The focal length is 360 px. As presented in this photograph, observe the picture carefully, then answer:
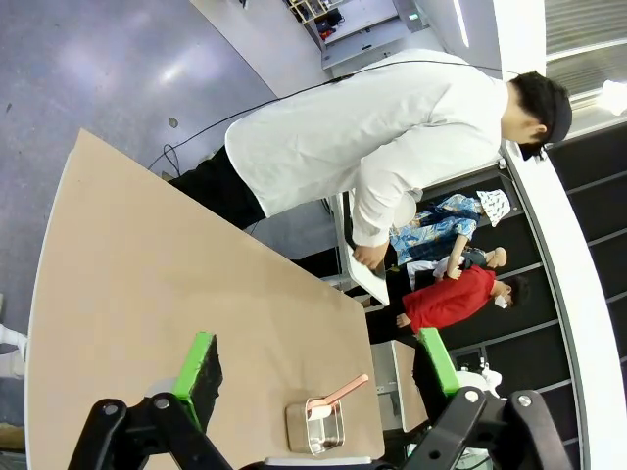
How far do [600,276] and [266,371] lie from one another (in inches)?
172.43

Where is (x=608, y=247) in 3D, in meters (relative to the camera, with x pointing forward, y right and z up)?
(3.285, 3.637, -0.083)

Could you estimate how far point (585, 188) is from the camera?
142.36 inches

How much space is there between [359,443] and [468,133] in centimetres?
89.7

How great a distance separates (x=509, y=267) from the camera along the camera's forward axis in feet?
13.627

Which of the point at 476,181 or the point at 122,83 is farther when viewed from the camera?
the point at 476,181

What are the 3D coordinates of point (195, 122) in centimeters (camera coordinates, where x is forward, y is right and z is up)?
(196.8, -69.8, 70.1)

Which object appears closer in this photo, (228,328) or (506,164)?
(228,328)

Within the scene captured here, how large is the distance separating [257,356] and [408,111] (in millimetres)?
588

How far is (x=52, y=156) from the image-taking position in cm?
105.1

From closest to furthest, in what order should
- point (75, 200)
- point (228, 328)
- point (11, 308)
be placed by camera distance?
point (75, 200)
point (228, 328)
point (11, 308)

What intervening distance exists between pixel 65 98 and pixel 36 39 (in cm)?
33.3

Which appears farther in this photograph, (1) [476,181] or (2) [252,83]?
(1) [476,181]

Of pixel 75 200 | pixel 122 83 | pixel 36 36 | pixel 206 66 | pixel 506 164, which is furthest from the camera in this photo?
pixel 506 164

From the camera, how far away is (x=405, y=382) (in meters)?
2.036

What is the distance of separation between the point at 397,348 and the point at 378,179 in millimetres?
1647

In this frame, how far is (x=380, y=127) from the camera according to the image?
73.5 cm

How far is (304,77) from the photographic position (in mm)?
4065

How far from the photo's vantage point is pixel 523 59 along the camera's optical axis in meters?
2.748

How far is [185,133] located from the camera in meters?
1.859

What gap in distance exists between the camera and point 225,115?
91.95 inches

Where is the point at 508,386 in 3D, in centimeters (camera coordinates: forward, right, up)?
(364.1, 240.2, -178.3)

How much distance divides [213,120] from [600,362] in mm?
4551
